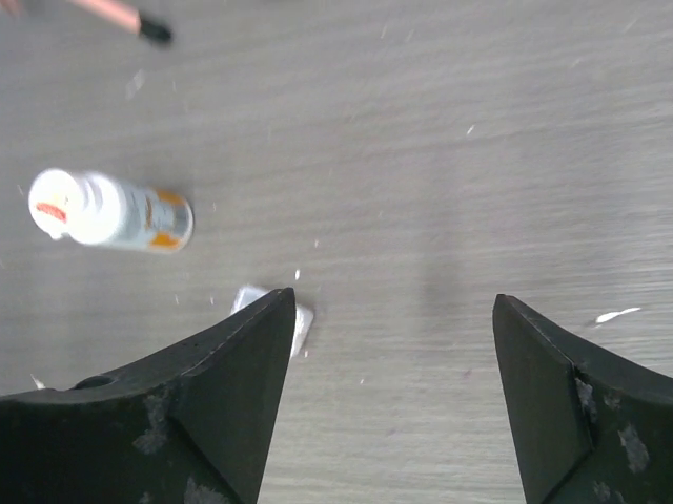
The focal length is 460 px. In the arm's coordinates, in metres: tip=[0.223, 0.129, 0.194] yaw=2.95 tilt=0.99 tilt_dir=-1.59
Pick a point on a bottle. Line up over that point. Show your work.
Bottle: at (88, 207)
Where the gripper would land: (462, 299)
Gap right in the image ≈ -0.236 m
Gap up in the image ≈ 0.061 m
Image right, in the arm's axes = (cos(yaw), sin(yaw)) = (cos(2.95), sin(2.95)) = (-0.982, 0.190)
Image up, in the arm's axes = (-sin(yaw), cos(yaw)) = (-0.190, -0.982)
Move = gap right × image right + gap up × image up = -0.236 × (-0.982, 0.190) + 0.061 × (-0.190, -0.982) = (0.220, -0.105) m
Goal = tip + move = (0.223, 0.129) + (0.220, -0.105) = (0.443, 0.024) m
Length of the move = √(0.220² + (-0.105)²) = 0.244 m
Already lined up (within 0.02 m)? 0.244 ≥ 0.02, so no
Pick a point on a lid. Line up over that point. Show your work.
Lid: at (57, 194)
Where the gripper would land: (462, 299)
Gap right in the image ≈ -0.248 m
Gap up in the image ≈ 0.068 m
Image right, in the arm's axes = (cos(yaw), sin(yaw)) = (cos(2.95), sin(2.95)) = (-0.982, 0.190)
Image up, in the arm's axes = (-sin(yaw), cos(yaw)) = (-0.190, -0.982)
Move = gap right × image right + gap up × image up = -0.248 × (-0.982, 0.190) + 0.068 × (-0.190, -0.982) = (0.231, -0.114) m
Goal = tip + move = (0.223, 0.129) + (0.231, -0.114) = (0.454, 0.015) m
Length of the move = √(0.231² + (-0.114)²) = 0.258 m
Already lined up (within 0.02 m)? 0.258 ≥ 0.02, so no
